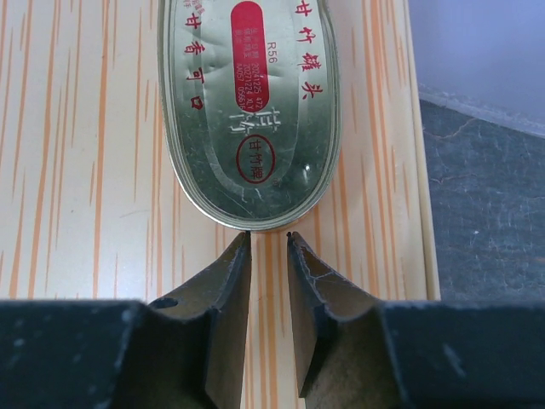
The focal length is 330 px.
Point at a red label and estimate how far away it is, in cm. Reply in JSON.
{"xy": [247, 16], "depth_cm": 12.7}
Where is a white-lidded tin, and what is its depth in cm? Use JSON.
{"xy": [249, 70], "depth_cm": 12.6}
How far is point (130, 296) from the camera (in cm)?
16.3
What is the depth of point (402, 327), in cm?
3.2
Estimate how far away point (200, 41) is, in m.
0.126
